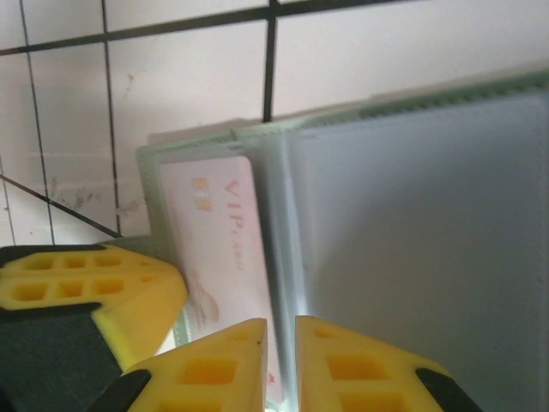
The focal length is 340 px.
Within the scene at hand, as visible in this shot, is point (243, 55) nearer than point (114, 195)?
Yes

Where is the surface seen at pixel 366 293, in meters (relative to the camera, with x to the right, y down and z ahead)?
(0.026, 0.023, 0.093)

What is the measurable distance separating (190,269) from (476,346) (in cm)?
10.3

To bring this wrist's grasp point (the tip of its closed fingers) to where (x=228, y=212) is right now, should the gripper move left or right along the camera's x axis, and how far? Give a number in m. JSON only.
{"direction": "left", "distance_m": 0.018}

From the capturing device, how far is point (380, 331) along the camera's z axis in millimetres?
93

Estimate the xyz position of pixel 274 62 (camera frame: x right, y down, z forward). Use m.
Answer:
(0.000, -0.045, 0.102)

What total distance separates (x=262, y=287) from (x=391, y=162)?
57 millimetres

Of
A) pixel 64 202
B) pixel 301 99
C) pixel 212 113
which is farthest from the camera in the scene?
pixel 64 202

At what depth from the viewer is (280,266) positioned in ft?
0.36

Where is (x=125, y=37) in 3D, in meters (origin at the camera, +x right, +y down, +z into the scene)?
(-0.065, -0.075, 0.147)

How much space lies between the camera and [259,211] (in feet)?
0.37

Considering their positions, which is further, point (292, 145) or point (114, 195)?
point (114, 195)

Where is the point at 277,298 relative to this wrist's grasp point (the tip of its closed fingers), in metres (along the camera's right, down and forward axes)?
(-0.001, -0.005, 0.020)

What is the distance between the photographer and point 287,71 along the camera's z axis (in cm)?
10.0

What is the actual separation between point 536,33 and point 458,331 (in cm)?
6.5

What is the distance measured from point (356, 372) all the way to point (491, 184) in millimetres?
50

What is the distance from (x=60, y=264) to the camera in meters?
0.13

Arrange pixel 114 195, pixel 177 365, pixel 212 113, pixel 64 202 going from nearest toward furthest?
pixel 177 365 < pixel 212 113 < pixel 114 195 < pixel 64 202

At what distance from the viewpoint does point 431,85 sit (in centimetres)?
7.7

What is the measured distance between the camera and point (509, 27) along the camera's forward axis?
0.07 meters

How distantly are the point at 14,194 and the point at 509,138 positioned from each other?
350 millimetres

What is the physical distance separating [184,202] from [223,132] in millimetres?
33

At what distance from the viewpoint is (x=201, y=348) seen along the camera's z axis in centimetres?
7.2

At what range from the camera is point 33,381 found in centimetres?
10.4

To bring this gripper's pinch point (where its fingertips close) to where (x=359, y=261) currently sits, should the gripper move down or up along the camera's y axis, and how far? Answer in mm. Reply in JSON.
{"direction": "up", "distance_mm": 20}

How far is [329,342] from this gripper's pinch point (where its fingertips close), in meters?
0.02

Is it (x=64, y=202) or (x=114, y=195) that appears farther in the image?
(x=64, y=202)
